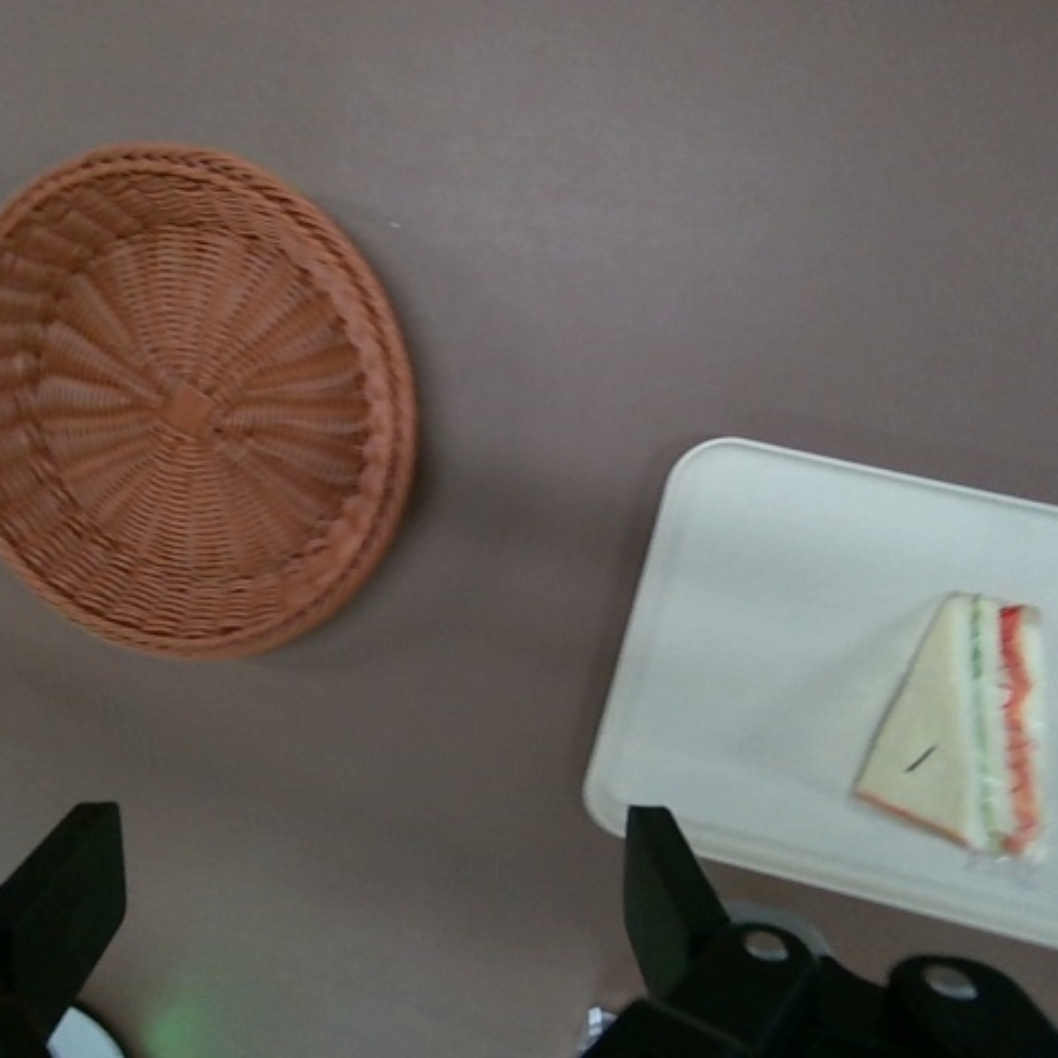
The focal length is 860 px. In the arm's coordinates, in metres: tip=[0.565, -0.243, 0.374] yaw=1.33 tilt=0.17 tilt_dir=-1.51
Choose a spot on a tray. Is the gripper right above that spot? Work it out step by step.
Tray: pixel (770, 640)
Where the gripper would land: (520, 496)
Gap right in the image ≈ 0.152 m
Gap up in the image ≈ -0.085 m
Image right, in the arm's axes = (cos(yaw), sin(yaw)) = (cos(1.33), sin(1.33)) = (0.238, 0.971)
Image up, in the arm's axes = (-sin(yaw), cos(yaw)) = (-0.971, 0.238)
Move = gap right × image right + gap up × image up = 0.152 × (0.238, 0.971) + (-0.085) × (-0.971, 0.238) = (0.119, 0.127) m
Goal = tip + move = (0.565, -0.243) + (0.119, 0.127) = (0.684, -0.116) m
Length of the move = √(0.119² + 0.127²) = 0.174 m
Lined up (within 0.02 m)? 0.174 ≥ 0.02, so no
